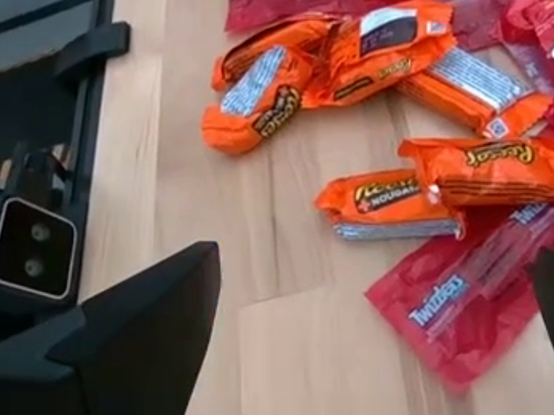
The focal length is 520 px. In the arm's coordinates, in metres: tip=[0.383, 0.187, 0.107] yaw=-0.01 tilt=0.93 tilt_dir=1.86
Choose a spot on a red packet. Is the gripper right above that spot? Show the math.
Red packet: pixel (454, 296)
Going straight down, the gripper lands at: (462, 346)
Error right in the image ~ 0.000 m
Error up in the image ~ 0.018 m
Image right, in the arm's axes = (cos(yaw), sin(yaw)) = (cos(-0.01), sin(-0.01)) = (1.000, -0.010)
Image up, in the arm's axes = (-sin(yaw), cos(yaw)) = (0.010, 1.000)
Move = error right * image right + error up * image up = 0.000 * (1.000, -0.010) + 0.018 * (0.010, 1.000) = (0.000, 0.018) m
New position = tip + move = (0.383, 0.187) + (0.000, 0.018) = (0.383, 0.205) m
Distance to move = sqrt(0.000**2 + 0.018**2) = 0.018 m
Lined up (within 0.02 m)? 0.018 < 0.02, so yes
